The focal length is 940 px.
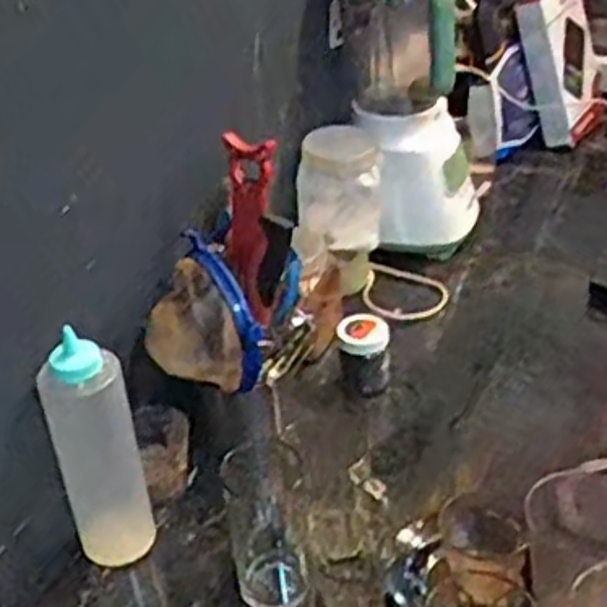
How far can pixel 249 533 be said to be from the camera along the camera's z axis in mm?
817

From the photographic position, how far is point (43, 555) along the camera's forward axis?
0.800 metres

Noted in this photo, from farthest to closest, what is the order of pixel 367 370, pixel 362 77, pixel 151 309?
pixel 362 77 → pixel 367 370 → pixel 151 309

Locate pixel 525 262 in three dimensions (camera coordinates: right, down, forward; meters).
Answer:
(0.292, -0.055, 1.261)

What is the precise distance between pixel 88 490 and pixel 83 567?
3.03 inches

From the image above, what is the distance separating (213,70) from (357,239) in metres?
0.339

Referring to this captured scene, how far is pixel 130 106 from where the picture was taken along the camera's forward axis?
82.3 cm

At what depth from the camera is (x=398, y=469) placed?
0.990 m

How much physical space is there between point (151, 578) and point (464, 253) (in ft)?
2.074

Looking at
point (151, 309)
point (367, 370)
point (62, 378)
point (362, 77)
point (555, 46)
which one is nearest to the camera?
point (62, 378)

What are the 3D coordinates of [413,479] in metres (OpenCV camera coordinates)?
(0.113, 0.182, 0.977)

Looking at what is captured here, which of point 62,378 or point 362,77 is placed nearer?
point 62,378

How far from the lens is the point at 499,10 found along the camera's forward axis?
1396mm

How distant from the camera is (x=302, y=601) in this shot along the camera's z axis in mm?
808

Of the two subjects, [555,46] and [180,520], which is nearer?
[180,520]

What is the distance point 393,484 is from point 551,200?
586 millimetres

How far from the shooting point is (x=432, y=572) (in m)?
0.774

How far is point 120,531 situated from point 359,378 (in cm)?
33.0

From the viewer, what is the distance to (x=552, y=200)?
4.519 feet

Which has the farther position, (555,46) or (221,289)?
(555,46)

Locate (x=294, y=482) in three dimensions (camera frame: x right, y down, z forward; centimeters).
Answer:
(-0.8, 15.2, 79.6)

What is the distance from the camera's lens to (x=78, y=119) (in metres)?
0.791

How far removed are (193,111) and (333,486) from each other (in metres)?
0.365
